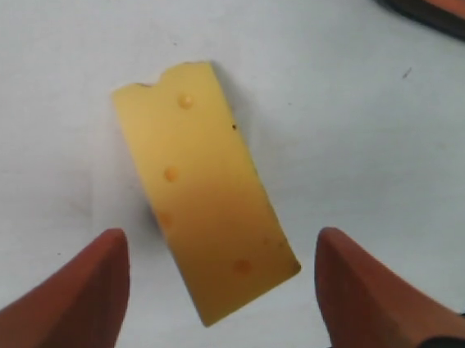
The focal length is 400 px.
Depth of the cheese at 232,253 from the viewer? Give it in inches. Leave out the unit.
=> 4.3
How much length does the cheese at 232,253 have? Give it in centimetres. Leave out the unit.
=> 6.5
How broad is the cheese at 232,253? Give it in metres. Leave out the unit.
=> 0.029
